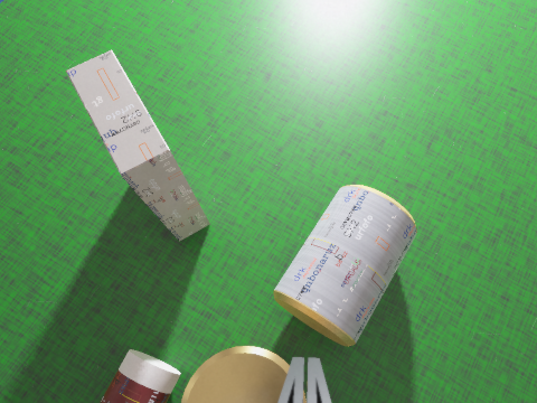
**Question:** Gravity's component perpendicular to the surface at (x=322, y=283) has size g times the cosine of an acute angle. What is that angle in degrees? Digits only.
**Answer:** 11

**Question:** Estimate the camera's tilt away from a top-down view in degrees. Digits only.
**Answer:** 20

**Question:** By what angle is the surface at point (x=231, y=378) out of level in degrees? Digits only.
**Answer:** 0

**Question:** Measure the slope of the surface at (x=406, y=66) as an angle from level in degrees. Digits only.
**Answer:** 0

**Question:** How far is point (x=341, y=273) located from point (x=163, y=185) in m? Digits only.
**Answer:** 0.138

